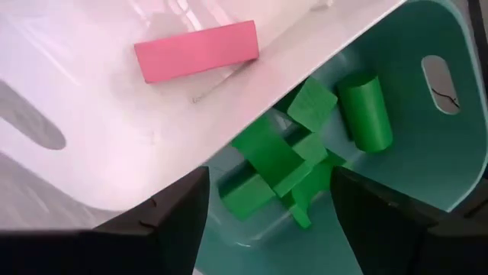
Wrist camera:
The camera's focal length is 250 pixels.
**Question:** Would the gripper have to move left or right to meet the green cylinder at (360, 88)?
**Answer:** right

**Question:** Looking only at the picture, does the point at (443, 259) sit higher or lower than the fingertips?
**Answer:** lower

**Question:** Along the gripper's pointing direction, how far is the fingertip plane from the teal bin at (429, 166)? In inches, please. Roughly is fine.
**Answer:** 3 in

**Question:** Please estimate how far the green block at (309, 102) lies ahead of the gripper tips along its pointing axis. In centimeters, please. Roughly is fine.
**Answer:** 8 cm

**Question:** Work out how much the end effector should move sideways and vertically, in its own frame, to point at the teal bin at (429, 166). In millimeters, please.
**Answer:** right: 135 mm and down: 32 mm

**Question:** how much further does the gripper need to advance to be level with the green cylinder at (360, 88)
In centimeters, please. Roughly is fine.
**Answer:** 10 cm

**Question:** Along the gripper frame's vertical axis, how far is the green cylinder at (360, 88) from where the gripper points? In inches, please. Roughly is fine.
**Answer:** up: 1 in

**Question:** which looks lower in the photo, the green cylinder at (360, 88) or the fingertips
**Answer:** the fingertips

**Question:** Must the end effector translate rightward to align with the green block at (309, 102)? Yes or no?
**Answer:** yes

